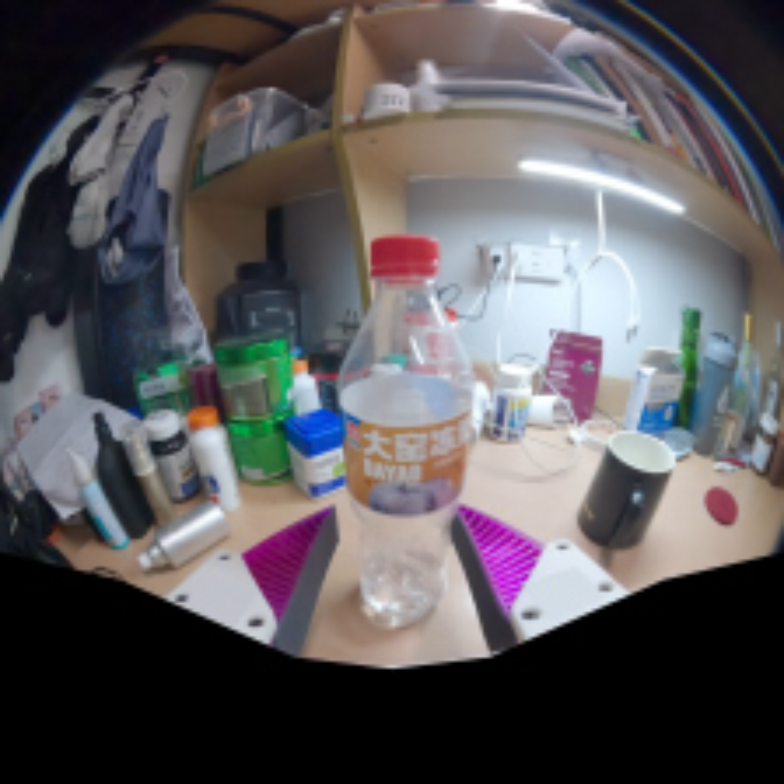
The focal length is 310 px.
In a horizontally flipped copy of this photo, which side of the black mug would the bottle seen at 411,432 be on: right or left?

right

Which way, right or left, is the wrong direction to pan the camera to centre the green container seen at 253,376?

right

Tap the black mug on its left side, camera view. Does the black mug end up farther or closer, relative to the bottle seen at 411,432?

farther

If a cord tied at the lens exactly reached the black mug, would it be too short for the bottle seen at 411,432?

no

